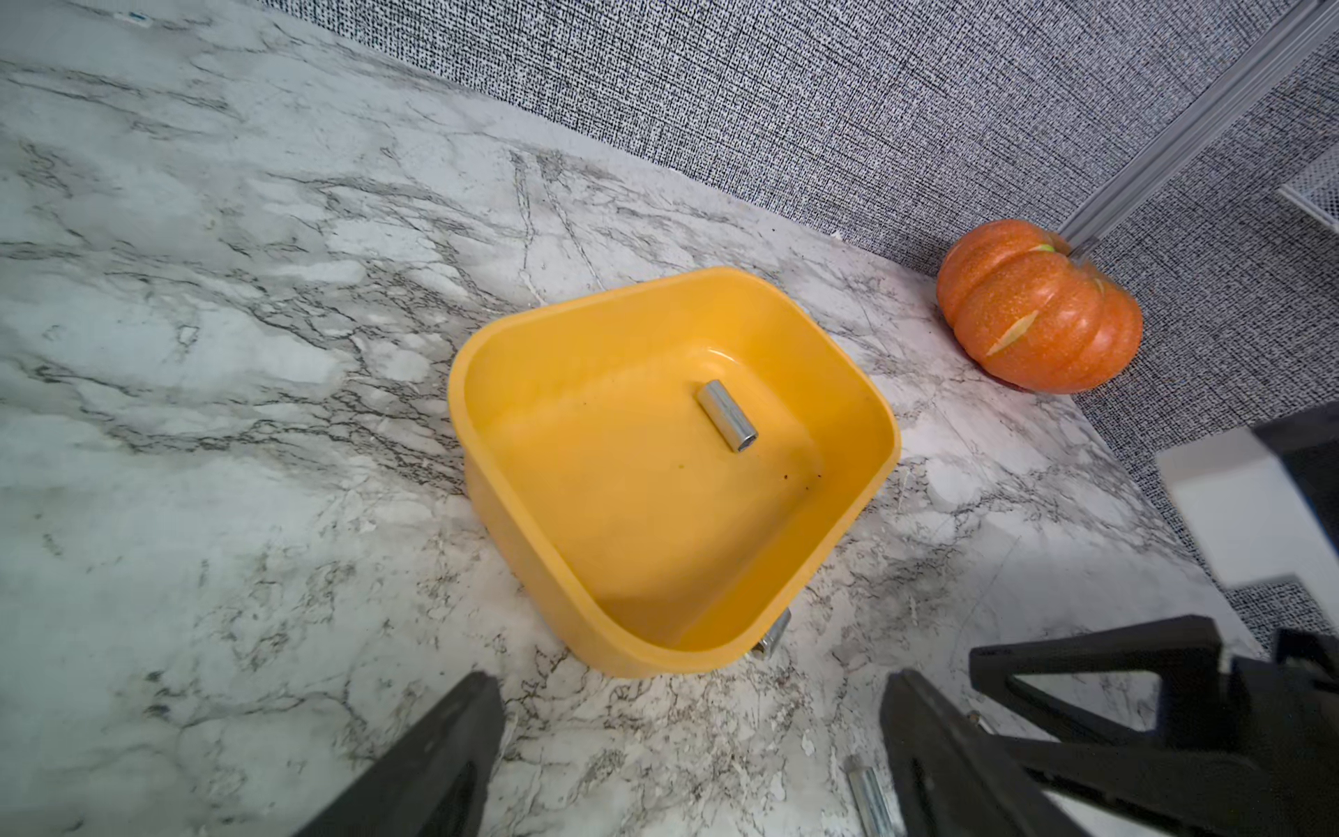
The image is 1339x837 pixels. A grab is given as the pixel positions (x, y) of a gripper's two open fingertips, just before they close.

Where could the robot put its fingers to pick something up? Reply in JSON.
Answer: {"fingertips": [[765, 502], [830, 617]]}

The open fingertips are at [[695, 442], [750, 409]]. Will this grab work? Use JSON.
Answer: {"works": true}

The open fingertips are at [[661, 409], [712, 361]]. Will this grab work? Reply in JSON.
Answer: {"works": false, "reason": "misses"}

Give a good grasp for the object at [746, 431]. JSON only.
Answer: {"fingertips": [[690, 433], [748, 407]]}

